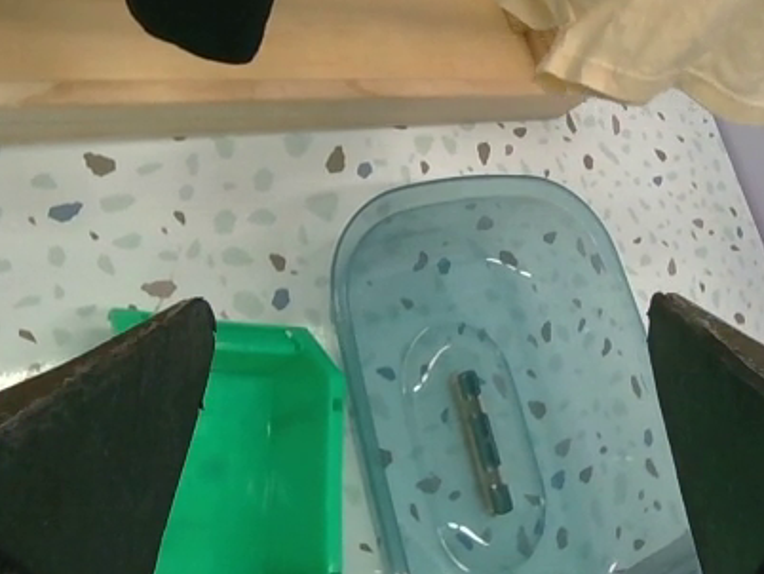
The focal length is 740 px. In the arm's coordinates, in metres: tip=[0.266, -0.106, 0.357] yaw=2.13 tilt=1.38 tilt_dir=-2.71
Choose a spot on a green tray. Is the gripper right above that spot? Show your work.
Green tray: at (251, 550)
Spot straight below the gripper: (78, 478)
Offset right in the image: about 0.102 m
Offset up in the image: about -0.032 m
Image right, in the arm's axes = (cos(yaw), sin(yaw)) = (cos(2.13), sin(2.13)) = (-0.531, 0.848)
Image up, in the arm's axes = (-sin(yaw), cos(yaw)) = (-0.848, -0.531)
Move = offset right * image right + offset up * image up = 0.102 * (-0.531, 0.848) + (-0.032) * (-0.848, -0.531) = (-0.027, 0.103) m
Target = tip + move = (0.266, -0.106) + (-0.027, 0.103) = (0.239, -0.003) m
Distance to move = sqrt((-0.027)^2 + 0.103^2) = 0.106 m
Lined up (within 0.02 m)? 0.106 >= 0.02, so no
